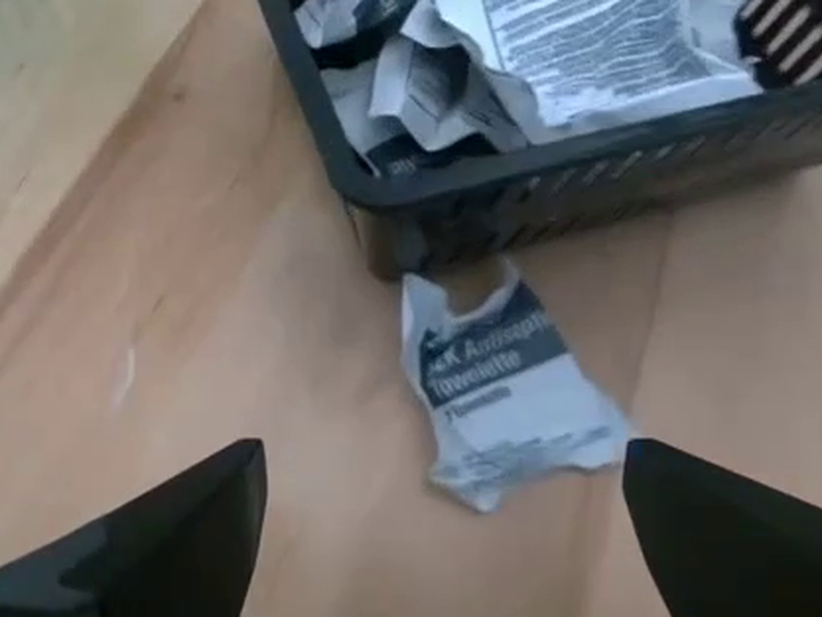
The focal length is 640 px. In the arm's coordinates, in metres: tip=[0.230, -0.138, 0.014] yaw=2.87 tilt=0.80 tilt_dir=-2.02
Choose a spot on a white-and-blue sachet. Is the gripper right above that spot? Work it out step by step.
White-and-blue sachet: at (509, 385)
Going straight down, the gripper lands at: (428, 499)
Offset right in the picture ~ 0.017 m
Offset up in the picture ~ 0.022 m
Picture right, in the arm's axes = (cos(yaw), sin(yaw)) = (cos(2.87), sin(2.87)) = (-0.963, 0.268)
Picture up, in the arm's axes = (-sin(yaw), cos(yaw)) = (-0.268, -0.963)
Move = offset right * picture right + offset up * picture up = 0.017 * (-0.963, 0.268) + 0.022 * (-0.268, -0.963) = (-0.022, -0.017) m
Goal = tip + move = (0.230, -0.138) + (-0.022, -0.017) = (0.208, -0.155) m
Length of the move = sqrt((-0.022)**2 + (-0.017)**2) = 0.028 m
Lined up (within 0.02 m)? 0.028 >= 0.02, so no
